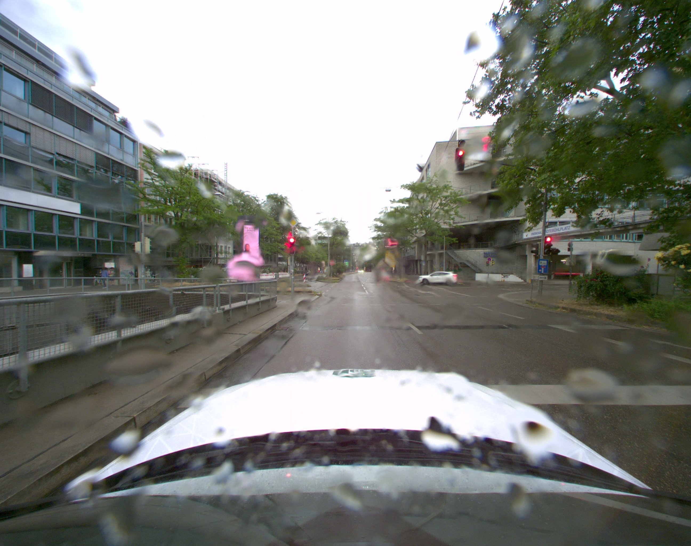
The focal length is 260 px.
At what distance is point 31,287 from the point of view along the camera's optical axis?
361 inches

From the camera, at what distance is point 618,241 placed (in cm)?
3313

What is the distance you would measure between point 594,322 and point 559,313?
5.98 ft

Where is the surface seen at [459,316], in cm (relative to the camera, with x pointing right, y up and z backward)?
(372, -152, -882)

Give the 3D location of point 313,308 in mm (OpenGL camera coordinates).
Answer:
(-1555, -1543, -10853)

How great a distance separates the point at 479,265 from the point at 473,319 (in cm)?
3538

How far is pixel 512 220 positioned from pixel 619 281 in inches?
1231

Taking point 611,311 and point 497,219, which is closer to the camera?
point 611,311

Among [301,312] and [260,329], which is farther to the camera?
[301,312]

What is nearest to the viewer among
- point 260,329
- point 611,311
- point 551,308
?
point 260,329

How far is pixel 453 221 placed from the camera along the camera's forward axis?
4201 centimetres

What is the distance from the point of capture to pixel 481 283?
30320 millimetres

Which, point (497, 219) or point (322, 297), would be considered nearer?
point (322, 297)

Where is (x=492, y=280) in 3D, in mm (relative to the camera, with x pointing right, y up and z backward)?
(19648, -1202, -35638)

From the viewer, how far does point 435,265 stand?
165 feet

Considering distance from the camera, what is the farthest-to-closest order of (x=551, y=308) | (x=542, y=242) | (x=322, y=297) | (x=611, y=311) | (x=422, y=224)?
1. (x=542, y=242)
2. (x=422, y=224)
3. (x=322, y=297)
4. (x=551, y=308)
5. (x=611, y=311)

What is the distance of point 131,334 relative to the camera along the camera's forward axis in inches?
146

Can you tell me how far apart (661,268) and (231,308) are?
1224 cm

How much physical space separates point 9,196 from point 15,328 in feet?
83.8

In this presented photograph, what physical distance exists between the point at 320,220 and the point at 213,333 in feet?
140

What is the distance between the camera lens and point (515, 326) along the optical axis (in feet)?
23.2

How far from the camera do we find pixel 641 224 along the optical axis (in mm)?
16867

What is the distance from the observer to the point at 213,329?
5.84 m
